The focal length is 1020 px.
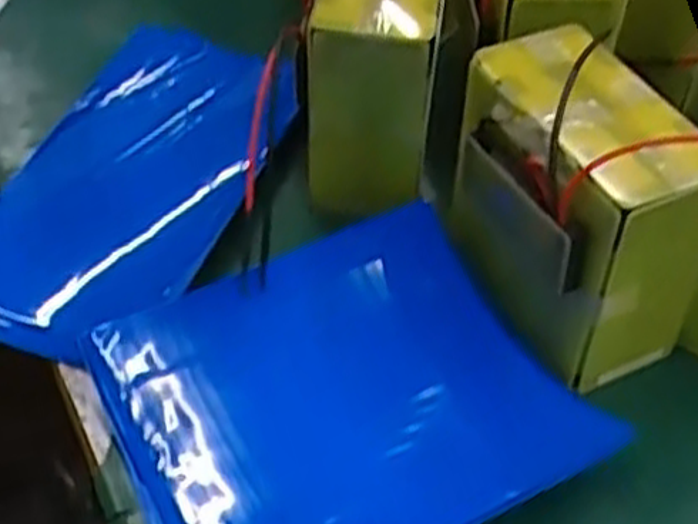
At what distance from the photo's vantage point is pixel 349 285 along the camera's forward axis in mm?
593

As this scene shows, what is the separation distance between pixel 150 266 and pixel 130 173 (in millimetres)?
86

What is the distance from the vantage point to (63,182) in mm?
649

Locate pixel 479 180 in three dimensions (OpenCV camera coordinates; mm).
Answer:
(75, -47, 586)

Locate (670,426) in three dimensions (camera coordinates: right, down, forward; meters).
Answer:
(0.177, 0.091, 0.562)

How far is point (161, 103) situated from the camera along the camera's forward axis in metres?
0.700

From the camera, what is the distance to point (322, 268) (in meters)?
0.587

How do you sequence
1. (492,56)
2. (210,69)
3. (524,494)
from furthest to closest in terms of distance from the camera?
(210,69) > (492,56) > (524,494)

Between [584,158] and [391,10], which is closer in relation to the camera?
[584,158]

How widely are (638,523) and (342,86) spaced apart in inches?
11.34

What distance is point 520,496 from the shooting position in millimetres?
486

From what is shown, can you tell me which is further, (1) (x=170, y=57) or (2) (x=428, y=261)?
(1) (x=170, y=57)

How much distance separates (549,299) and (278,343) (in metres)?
0.153

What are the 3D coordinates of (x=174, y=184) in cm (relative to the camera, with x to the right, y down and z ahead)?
(-12.4, -5.5, 72.0)

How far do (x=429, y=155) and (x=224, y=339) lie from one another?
0.175 metres

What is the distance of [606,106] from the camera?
21.20 inches

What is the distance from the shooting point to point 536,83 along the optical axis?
1.746ft

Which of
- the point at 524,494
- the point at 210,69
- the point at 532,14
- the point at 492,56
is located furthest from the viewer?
the point at 210,69

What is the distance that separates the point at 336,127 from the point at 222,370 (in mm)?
162

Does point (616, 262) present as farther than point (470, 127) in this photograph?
No

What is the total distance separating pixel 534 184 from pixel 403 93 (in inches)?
4.51

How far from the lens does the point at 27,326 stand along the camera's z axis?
0.593m

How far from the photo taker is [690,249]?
528 mm
